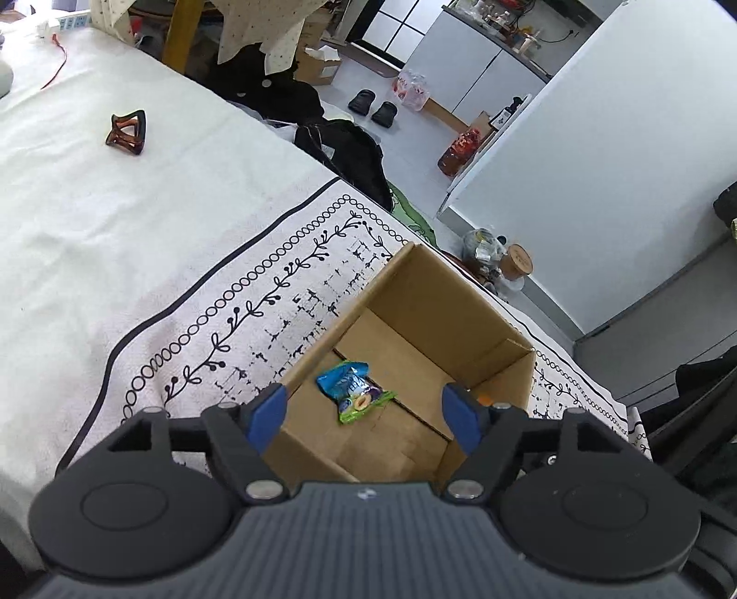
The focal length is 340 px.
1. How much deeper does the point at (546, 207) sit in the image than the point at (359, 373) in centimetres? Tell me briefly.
Around 88.0 cm deeper.
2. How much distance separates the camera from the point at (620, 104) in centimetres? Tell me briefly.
76.8 cm, roughly.
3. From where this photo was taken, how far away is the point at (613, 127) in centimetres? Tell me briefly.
It's 83.5 cm away.
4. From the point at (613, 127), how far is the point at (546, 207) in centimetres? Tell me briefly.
That's roughly 43.4 cm.
